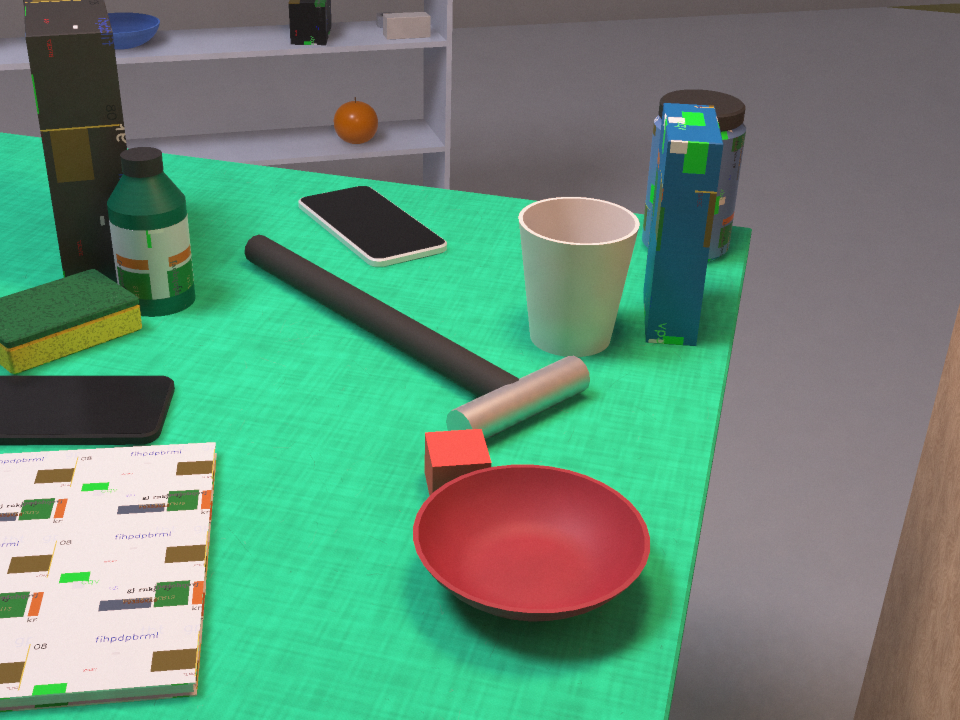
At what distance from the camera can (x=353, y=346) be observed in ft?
2.95

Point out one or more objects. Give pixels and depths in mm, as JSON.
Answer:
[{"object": "phone", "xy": [372, 226], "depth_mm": 1070}, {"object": "sponge", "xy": [64, 319], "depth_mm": 864}]

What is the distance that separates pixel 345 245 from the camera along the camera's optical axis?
1.05 m

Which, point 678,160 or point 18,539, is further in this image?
point 678,160

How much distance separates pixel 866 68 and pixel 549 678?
13.250ft

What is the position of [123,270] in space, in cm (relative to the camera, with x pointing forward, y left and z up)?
(91.6, 27.1, 6.8)

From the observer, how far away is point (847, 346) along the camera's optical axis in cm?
246.9

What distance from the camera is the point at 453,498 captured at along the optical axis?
698 millimetres

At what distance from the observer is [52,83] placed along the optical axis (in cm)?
87.8

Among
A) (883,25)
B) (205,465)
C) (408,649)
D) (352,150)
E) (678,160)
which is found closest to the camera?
(408,649)

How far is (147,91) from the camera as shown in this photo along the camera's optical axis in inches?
148.85

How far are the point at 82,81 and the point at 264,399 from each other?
27.8 cm

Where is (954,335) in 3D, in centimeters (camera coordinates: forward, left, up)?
(110.8, -43.7, 2.3)

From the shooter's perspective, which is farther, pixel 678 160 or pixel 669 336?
pixel 669 336

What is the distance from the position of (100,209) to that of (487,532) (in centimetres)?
43.8

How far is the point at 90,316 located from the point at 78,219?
0.10 meters

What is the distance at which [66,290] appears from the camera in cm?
90.3

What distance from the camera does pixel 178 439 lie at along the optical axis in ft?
2.58
